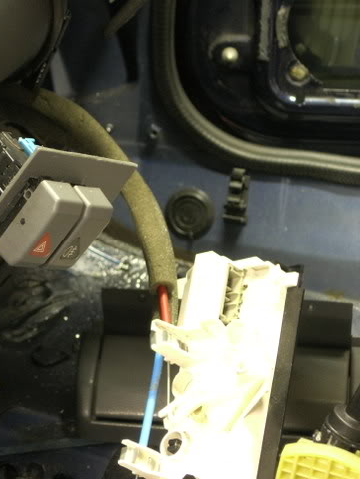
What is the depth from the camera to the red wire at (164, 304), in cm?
100.0
